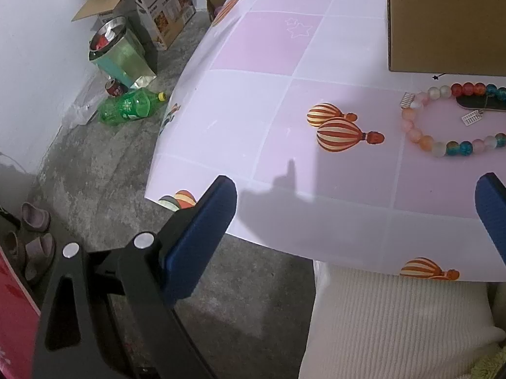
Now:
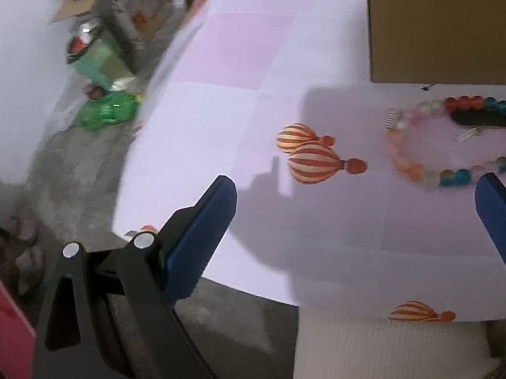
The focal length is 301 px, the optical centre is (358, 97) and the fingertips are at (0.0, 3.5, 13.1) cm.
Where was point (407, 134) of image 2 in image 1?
[419, 112]
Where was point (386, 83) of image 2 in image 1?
[402, 72]
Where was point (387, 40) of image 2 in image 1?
[402, 34]
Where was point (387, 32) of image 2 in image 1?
[402, 27]
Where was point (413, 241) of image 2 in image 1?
[422, 202]
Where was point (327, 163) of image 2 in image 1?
[350, 135]
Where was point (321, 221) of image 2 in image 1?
[344, 183]
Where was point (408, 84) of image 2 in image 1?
[421, 73]
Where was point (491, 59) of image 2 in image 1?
[491, 51]
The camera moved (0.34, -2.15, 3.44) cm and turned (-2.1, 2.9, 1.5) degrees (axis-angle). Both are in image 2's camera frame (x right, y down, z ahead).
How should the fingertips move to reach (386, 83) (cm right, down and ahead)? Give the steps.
Same point in image 1: (402, 72)
Lens distortion: small
Corrected for the turn = (402, 72) rotated by (2.1, -2.9, -1.5) degrees = (386, 60)
Parallax in y = 60 - 83 = -23 px
Pixels from centre = 60 - 97 = -37 px
Depth = (focal length * move down - pixels from centre * move ahead) / parallax = (301 * (-2.15) - (-37) * 3.44) / (-23) = (-647.15 - (-127.28)) / (-23) = -519.87 / (-23) = 22.6 cm
Right of the camera = (x - centre x) * depth / focal length = (386 - 358) * 22.6 / 301 = 2.1 cm
Down from the camera = (y - centre y) * depth / focal length = (83 - 97) * 22.6 / 301 = -1.1 cm
From the fingertips = (right, down, depth) - fingertips = (2.1, -1.1, 22.6) - (0.0, 3.5, 13.1) = (2.1, -4.6, 9.5) cm
Between the fingers? no
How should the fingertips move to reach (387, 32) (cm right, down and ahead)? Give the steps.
Same point in image 1: (402, 27)
Lens distortion: too large to triangulate
Depth by eye: about 18.5 cm
Right of the camera = (x - centre x) * depth / focal length = (387 - 358) * 18.5 / 301 = 1.8 cm
Down from the camera = (y - centre y) * depth / focal length = (32 - 97) * 18.5 / 301 = -4.0 cm
From the fingertips = (right, down, depth) - fingertips = (1.8, -4.0, 18.5) - (0.0, 3.5, 13.1) = (1.8, -7.5, 5.4) cm
Between the fingers? no
